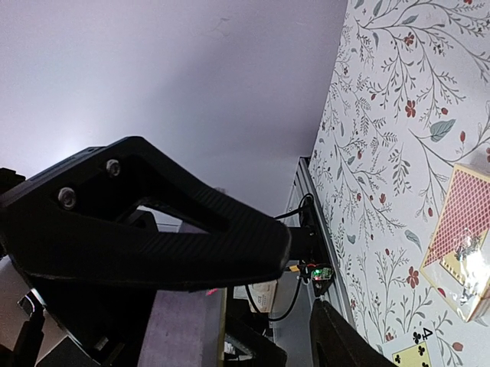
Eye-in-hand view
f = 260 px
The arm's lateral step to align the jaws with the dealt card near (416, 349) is 153 millimeters right.
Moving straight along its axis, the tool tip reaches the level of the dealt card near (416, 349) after 25 millimeters.
